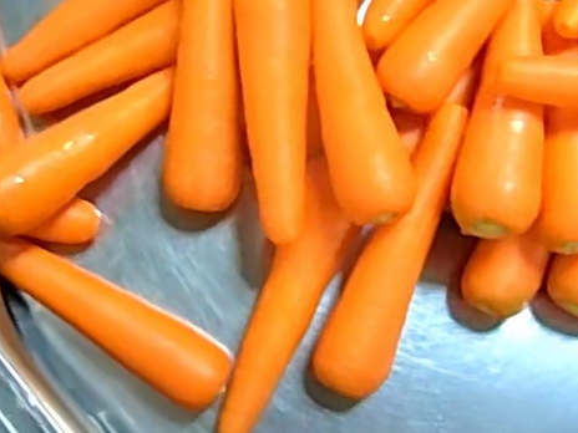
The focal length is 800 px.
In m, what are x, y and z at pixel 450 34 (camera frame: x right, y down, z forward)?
(0.095, -0.107, 0.466)

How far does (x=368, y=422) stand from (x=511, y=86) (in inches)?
8.86

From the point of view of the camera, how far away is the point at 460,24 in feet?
1.533

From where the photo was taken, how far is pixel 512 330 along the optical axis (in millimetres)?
519

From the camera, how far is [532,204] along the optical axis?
1.463 feet

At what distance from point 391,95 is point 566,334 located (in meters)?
0.198

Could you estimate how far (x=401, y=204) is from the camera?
0.443 m

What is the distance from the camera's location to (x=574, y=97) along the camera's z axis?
44.3 cm

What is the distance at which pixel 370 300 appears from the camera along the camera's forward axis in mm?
471

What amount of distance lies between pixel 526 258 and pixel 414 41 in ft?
0.485

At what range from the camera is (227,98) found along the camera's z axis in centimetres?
48.7

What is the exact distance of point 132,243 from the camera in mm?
519

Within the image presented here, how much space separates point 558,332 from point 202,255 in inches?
9.38

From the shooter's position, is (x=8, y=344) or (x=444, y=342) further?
(x=444, y=342)

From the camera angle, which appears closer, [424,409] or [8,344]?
[8,344]

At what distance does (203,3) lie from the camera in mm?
481

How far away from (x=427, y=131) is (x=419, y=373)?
0.508 feet

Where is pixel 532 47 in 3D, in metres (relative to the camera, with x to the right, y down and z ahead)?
(0.147, -0.102, 0.478)

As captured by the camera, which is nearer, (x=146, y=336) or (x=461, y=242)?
(x=146, y=336)

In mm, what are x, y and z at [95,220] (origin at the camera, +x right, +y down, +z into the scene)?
(-122, 3, 504)

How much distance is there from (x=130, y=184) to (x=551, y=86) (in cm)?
26.9
